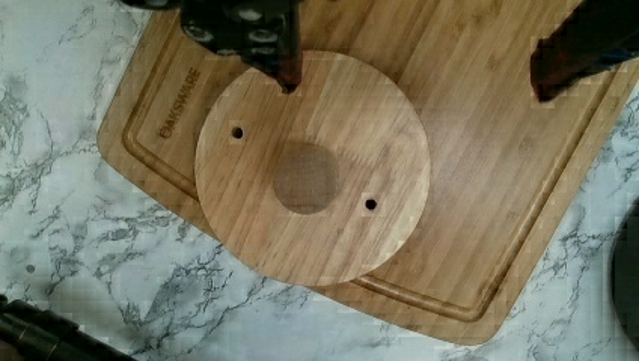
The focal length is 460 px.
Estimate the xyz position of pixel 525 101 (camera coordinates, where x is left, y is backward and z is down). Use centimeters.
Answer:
(-12.7, -29.9, -4.8)

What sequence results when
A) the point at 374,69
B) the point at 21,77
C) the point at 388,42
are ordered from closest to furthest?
the point at 374,69, the point at 388,42, the point at 21,77

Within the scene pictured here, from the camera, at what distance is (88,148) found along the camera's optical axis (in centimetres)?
32.4

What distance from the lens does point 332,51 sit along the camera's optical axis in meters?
0.298

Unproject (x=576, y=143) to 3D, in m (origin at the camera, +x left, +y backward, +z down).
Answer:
(-0.161, -0.302, -0.021)

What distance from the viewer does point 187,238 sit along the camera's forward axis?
32.7 centimetres

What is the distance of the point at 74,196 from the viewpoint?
0.327m

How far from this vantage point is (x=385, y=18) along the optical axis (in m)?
0.296

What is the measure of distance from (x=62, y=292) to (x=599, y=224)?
38.2 centimetres

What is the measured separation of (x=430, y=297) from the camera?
12.27 inches

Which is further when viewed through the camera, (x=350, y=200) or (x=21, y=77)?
(x=21, y=77)

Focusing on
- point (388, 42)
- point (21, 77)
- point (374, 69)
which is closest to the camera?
point (374, 69)

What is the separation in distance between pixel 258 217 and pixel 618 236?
0.250m

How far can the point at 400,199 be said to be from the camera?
28.0 centimetres

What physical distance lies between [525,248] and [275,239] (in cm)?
16.4

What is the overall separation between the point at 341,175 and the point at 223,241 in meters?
0.084

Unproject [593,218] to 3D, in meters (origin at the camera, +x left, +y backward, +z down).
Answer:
(-0.185, -0.325, 0.030)

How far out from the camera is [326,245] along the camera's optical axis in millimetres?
284

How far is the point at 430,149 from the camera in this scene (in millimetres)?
301

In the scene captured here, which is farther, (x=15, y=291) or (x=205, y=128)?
(x=15, y=291)

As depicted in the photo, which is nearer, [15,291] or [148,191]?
[148,191]

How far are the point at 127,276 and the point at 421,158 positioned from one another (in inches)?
8.68

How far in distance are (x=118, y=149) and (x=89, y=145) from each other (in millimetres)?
33
